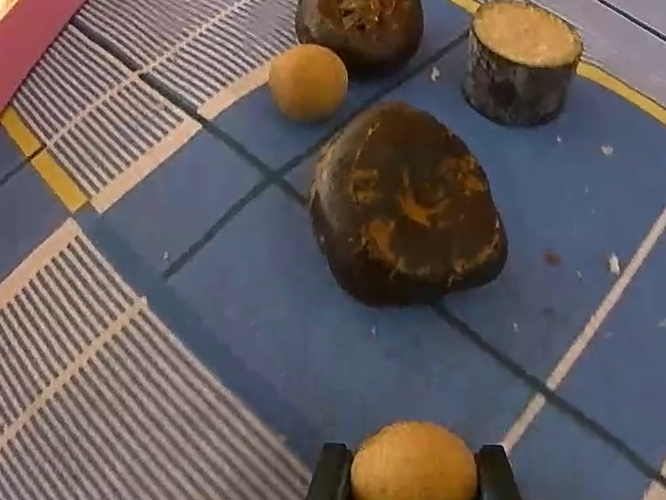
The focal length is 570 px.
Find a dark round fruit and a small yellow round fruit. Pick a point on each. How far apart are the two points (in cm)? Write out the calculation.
Dark round fruit: at (365, 15), depth ≈ 15.9 cm
Small yellow round fruit: at (415, 480), depth ≈ 10.4 cm
Gap across the image ≈ 12.6 cm
Depth gap = 15.9 − 10.4 = 5.5 cm
Distance = √(gap across the image² + depth gap²) = √(12.6² + 5.5²) = 13.7 cm
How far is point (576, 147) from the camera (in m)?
0.17
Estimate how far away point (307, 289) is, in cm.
14.1
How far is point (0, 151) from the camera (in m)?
0.16
